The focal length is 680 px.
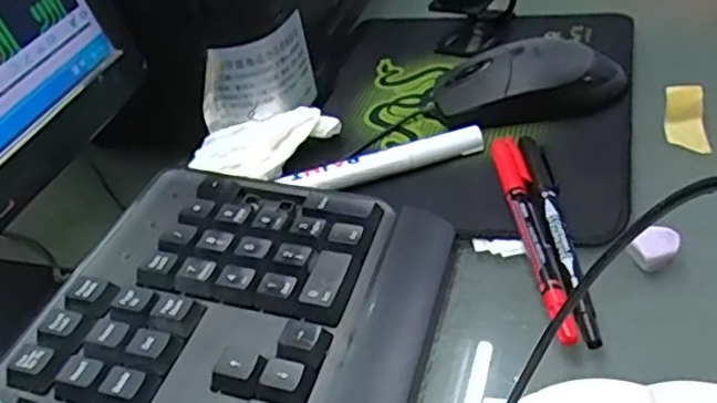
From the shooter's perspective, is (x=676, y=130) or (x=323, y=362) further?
(x=676, y=130)

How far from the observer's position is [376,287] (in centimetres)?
30.2

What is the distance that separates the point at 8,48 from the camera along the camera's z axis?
31.6 cm

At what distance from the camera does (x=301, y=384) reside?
25.9 centimetres

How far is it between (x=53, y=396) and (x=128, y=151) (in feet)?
0.79

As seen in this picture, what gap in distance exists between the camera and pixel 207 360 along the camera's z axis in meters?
0.28

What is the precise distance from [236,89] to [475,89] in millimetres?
142

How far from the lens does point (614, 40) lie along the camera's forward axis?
47.3 centimetres

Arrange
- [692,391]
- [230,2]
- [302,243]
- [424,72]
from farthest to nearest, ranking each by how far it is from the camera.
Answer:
1. [424,72]
2. [230,2]
3. [302,243]
4. [692,391]

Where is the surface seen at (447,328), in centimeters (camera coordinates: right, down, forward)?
(4.0, 5.7, 30.7)

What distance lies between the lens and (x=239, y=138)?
16.29 inches

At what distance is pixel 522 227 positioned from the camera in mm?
330

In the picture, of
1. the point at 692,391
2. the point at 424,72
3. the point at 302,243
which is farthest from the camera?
the point at 424,72

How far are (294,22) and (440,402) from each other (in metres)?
0.24

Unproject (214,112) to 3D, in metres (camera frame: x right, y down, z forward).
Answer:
(-0.087, -0.053, 0.411)

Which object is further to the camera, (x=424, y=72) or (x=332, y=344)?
(x=424, y=72)

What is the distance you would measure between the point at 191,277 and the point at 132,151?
0.654ft

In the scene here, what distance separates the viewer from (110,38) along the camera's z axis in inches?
14.81

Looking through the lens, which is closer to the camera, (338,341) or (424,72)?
(338,341)

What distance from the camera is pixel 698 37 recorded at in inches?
22.41

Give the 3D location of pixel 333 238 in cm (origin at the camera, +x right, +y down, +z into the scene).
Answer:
(-1.2, 1.7, 31.7)

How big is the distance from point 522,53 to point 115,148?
27.4cm
